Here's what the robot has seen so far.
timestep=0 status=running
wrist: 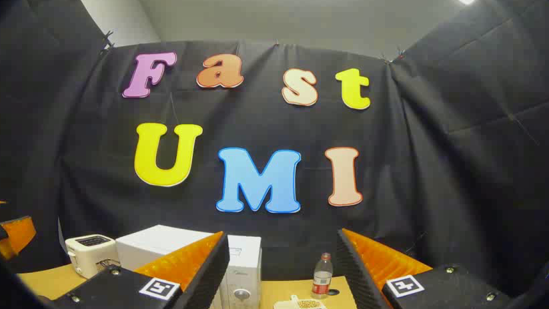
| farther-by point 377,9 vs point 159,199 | 64.5 centimetres. |
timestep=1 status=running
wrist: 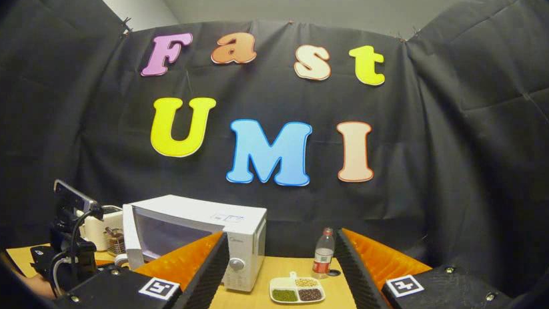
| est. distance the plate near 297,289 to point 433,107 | 98.3 centimetres. |
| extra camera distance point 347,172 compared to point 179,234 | 27.6 centimetres. |
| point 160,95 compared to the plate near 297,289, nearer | The plate near 297,289. |
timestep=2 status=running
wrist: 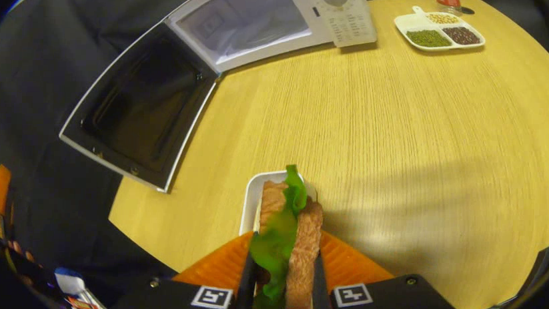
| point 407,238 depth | 16.5 centimetres. |
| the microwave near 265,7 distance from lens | 34.3 centimetres. |
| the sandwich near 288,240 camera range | 12.0 centimetres. |
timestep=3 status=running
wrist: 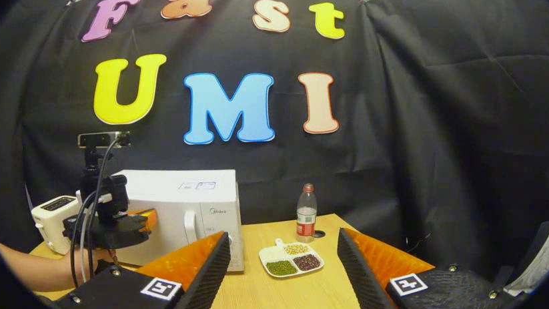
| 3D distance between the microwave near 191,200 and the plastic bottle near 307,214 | 35.5 centimetres. |
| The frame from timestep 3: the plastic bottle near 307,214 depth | 62.0 centimetres. |
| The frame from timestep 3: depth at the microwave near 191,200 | 40.9 centimetres. |
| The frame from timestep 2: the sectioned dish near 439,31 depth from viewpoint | 24.0 centimetres. |
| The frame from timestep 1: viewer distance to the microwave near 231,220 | 58.6 centimetres. |
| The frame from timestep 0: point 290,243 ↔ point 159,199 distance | 59.0 centimetres. |
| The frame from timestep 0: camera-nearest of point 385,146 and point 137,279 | Point 137,279. |
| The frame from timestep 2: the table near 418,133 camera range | 21.0 centimetres. |
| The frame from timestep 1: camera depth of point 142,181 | 87.2 centimetres. |
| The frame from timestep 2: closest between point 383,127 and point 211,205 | Point 383,127. |
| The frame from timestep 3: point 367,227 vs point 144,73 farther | Point 367,227. |
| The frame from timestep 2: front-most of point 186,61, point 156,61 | Point 156,61. |
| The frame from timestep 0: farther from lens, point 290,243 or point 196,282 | Point 290,243. |
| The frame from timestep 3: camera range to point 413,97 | 74.8 centimetres. |
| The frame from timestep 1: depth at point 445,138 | 67.8 centimetres. |
